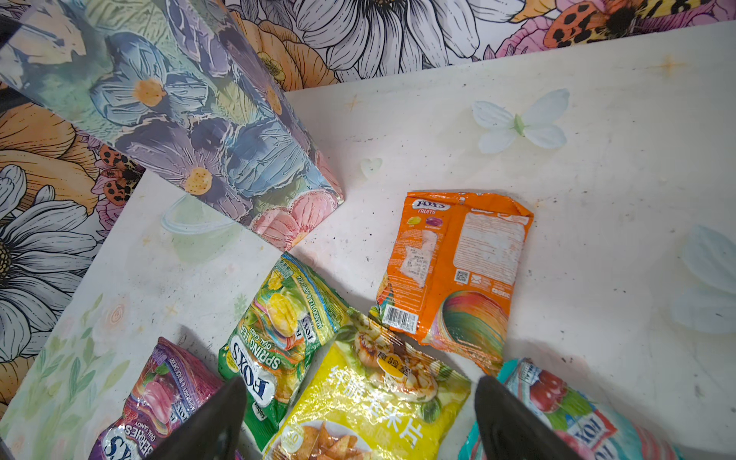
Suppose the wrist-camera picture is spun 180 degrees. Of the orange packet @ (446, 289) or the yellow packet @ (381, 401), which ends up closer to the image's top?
the yellow packet
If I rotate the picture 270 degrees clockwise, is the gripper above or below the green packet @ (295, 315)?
above
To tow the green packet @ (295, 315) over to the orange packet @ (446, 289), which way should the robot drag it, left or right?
right
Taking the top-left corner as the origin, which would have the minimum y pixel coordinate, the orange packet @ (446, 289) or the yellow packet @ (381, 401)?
the orange packet
